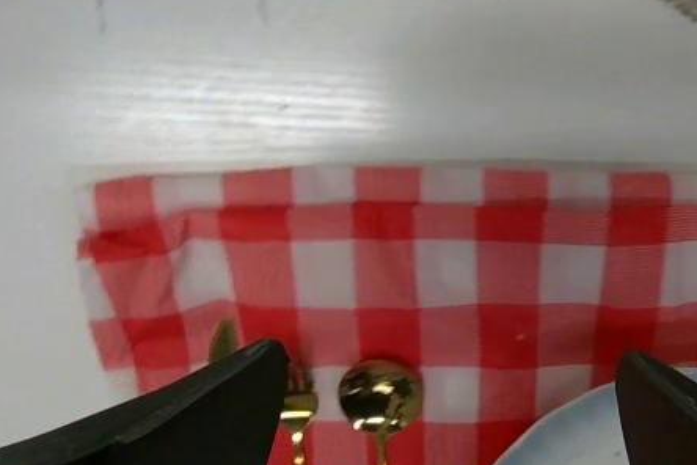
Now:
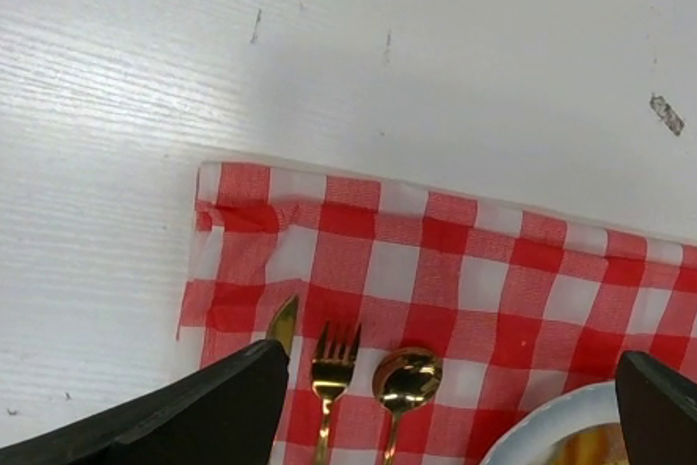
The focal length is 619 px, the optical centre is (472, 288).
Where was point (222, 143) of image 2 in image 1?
[95, 159]
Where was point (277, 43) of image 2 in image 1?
[128, 26]
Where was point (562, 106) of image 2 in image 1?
[513, 19]
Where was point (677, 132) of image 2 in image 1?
[695, 16]
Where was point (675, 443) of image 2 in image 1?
on the gripper
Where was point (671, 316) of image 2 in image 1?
out of view
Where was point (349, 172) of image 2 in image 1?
[254, 163]
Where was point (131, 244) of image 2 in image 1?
[37, 289]
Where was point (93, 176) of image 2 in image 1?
out of view
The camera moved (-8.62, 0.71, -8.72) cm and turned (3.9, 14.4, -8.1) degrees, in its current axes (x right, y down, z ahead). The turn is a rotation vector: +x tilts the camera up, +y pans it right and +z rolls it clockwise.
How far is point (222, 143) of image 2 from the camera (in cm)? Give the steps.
Match in image 1: (95, 159)
Lens distortion: small
Corrected for the turn = (95, 159) rotated by (-3.9, -14.4, 8.1) degrees = (-127, 106)
Parallax in x = -127 - 222 = -349 px
Pixels from centre = -127 - 472 = -599 px
Depth = (focal length * move right - pixels from centre * move ahead) / parallax = (619 * (-8.62) - (-599) * (-8.72)) / (-349) = (-5335.78 - 5223.28) / (-349) = -10559.06 / (-349) = 30.3 cm
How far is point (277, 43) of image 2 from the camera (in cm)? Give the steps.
Match in image 1: (128, 26)
Lens distortion: small
Corrected for the turn = (128, 26) rotated by (-3.9, -14.4, 8.1) degrees = (-49, -34)
Parallax in x = -49 - 277 = -326 px
Pixels from centre = -49 - 472 = -521 px
Depth = (focal length * move right - pixels from centre * move ahead) / parallax = (619 * (-8.62) - (-521) * (-8.72)) / (-326) = (-5335.78 - 4543.12) / (-326) = -9878.9 / (-326) = 30.3 cm
